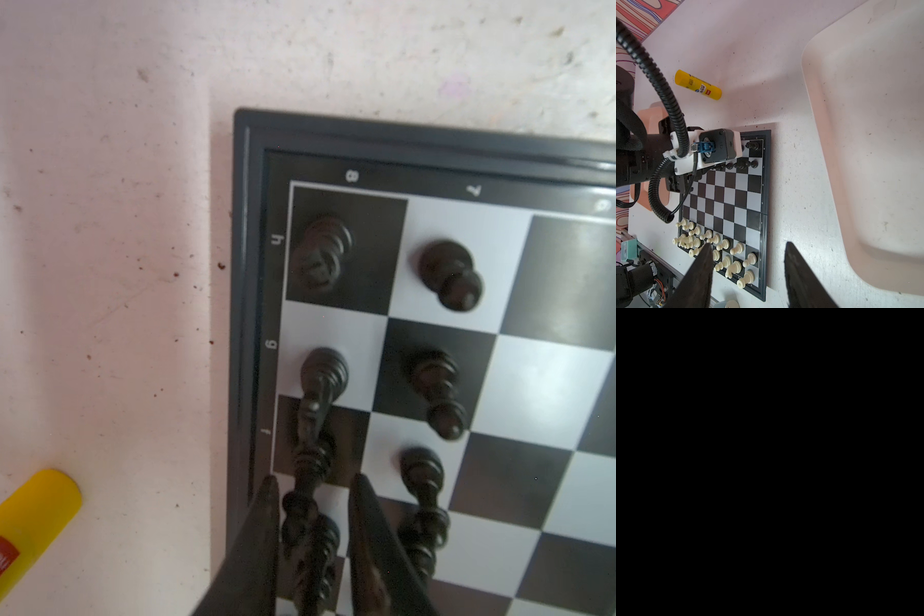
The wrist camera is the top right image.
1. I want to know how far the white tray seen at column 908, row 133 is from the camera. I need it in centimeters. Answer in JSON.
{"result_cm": 18.6}
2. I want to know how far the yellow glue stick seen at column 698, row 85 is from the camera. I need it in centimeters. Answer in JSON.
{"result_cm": 33.2}
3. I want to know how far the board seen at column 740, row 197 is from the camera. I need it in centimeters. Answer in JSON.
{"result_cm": 30.4}
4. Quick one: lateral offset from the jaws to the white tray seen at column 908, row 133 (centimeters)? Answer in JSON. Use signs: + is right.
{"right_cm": 17.7}
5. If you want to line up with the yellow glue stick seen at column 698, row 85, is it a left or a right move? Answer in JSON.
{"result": "left"}
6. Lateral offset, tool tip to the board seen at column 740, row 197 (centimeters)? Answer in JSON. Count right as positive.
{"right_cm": -0.7}
